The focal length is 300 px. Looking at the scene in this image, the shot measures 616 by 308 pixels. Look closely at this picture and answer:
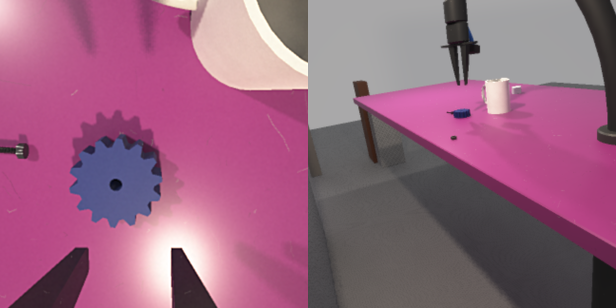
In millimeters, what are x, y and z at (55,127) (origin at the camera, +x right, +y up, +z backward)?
(-59, 16, -182)

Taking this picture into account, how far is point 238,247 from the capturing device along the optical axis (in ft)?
0.649

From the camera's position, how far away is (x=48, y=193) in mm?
191

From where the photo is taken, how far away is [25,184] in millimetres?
190

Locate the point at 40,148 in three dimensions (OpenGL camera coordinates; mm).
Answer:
(-70, 3, -185)

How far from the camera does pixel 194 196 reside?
0.625 feet

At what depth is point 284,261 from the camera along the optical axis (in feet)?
0.655

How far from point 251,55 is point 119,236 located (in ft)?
0.471

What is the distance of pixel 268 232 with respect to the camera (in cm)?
19.5

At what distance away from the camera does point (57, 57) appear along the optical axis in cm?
17.4

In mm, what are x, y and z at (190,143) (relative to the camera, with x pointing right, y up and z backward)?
(23, 6, -184)

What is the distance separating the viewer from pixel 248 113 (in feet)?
0.589

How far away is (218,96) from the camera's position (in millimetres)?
178

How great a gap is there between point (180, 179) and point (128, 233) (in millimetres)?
50
